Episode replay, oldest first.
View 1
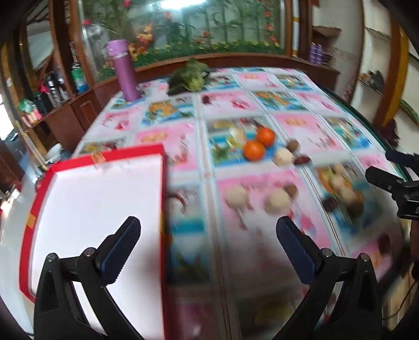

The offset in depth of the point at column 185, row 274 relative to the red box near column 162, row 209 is -3 centimetres.
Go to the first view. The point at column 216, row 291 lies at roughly 12 centimetres from the camera.
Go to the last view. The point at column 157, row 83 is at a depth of 54 centimetres.
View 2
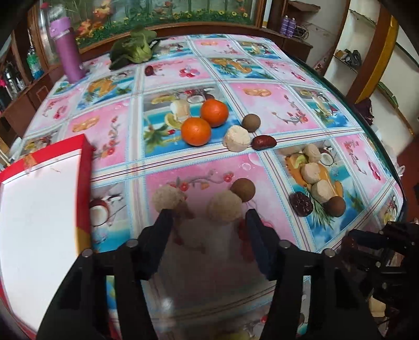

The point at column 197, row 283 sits 11 centimetres from the camera.
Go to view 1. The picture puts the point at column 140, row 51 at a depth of 94 centimetres.
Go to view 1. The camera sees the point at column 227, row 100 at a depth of 38 centimetres.
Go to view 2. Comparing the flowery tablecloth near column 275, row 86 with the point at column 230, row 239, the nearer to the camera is the point at column 230, row 239.
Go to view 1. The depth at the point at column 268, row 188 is 20 centimetres.
